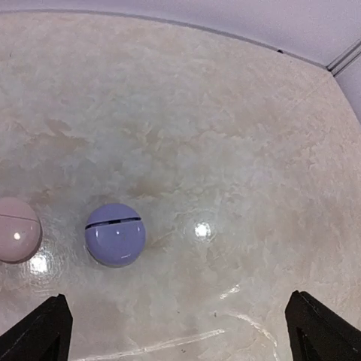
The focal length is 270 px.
Query: Now determine: the spot at pixel column 159, row 63 or the lilac case at pixel column 114, row 234, which is farther from the camera?
Result: spot at pixel column 159, row 63
Query: Now determine: the spot at pixel column 38, row 129 or the spot at pixel column 235, row 125, which is farther from the camera?
Result: spot at pixel column 235, row 125
Query: Now determine: the spot at pixel column 123, row 31 or the spot at pixel column 192, row 326, which is farther from the camera?
Result: spot at pixel column 123, row 31
